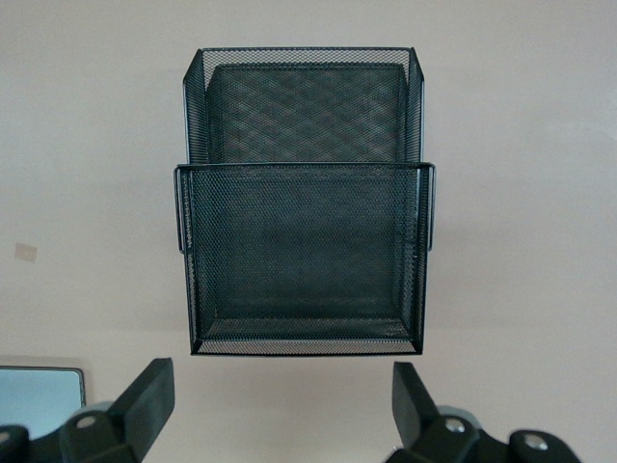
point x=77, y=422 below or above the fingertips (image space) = below
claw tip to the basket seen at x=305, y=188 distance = 37.1cm
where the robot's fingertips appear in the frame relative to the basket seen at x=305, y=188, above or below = below
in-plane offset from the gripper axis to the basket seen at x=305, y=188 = 0.6cm right, 8.0cm up
